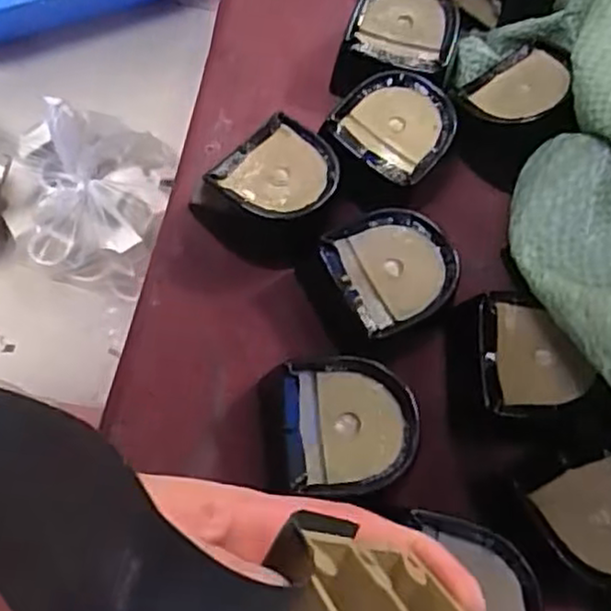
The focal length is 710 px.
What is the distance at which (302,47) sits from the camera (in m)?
0.42

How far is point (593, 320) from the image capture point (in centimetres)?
26.3

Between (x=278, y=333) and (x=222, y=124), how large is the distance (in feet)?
0.41

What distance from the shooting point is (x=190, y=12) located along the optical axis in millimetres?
1253

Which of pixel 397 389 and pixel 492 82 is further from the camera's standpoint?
pixel 492 82

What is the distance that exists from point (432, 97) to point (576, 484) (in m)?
0.19

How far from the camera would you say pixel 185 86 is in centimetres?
119.8

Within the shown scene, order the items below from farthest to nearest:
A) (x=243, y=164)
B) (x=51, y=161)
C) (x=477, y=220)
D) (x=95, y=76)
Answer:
1. (x=95, y=76)
2. (x=51, y=161)
3. (x=477, y=220)
4. (x=243, y=164)

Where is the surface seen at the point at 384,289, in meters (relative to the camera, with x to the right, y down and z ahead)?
(0.035, -0.008, 0.329)

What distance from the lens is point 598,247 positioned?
0.30 m

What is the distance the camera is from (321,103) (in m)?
0.41

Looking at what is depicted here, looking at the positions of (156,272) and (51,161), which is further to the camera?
(51,161)

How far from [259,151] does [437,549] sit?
203mm

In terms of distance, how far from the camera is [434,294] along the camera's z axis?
0.32 meters

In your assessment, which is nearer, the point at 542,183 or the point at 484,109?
the point at 542,183

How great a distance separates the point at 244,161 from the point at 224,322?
0.08 metres

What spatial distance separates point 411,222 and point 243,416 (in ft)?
0.39

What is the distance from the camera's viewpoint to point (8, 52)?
1182 millimetres

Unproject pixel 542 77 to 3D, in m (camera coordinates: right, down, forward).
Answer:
(0.119, -0.116, 0.363)

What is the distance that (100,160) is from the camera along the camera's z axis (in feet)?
3.28

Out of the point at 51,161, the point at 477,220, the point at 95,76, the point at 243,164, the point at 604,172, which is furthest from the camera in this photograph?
the point at 95,76

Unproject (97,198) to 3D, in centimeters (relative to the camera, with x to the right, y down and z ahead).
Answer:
(-29.6, -15.3, 97.2)

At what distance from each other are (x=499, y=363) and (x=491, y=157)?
13.0cm
